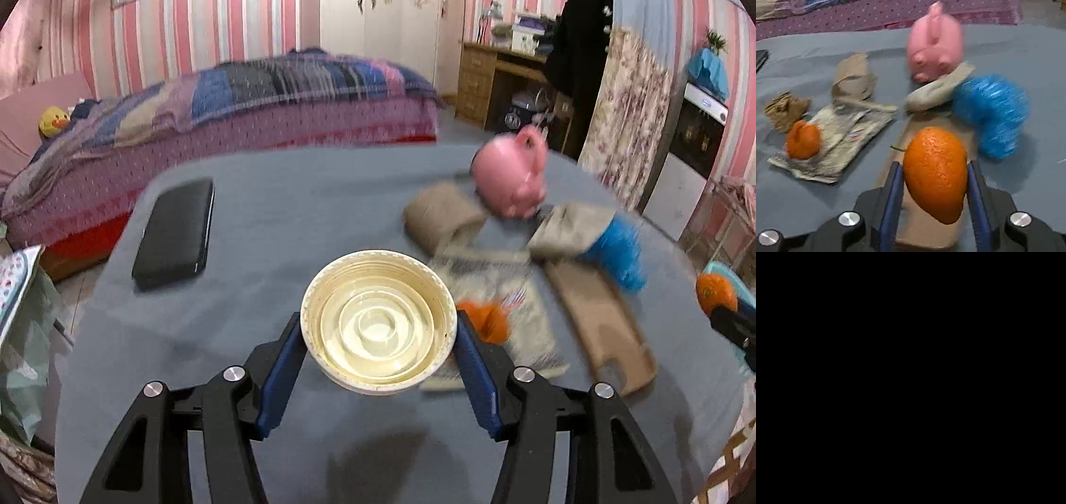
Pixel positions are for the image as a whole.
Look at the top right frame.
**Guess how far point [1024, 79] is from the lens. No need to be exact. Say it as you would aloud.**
Thirteen inches

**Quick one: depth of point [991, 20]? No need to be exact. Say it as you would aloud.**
Forty-seven inches

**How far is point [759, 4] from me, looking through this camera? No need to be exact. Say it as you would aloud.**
Forty-two inches

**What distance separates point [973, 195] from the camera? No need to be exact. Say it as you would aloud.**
Four inches

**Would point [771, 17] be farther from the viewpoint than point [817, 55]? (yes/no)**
Yes

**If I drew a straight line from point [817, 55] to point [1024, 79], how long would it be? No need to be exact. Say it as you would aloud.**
Fourteen inches

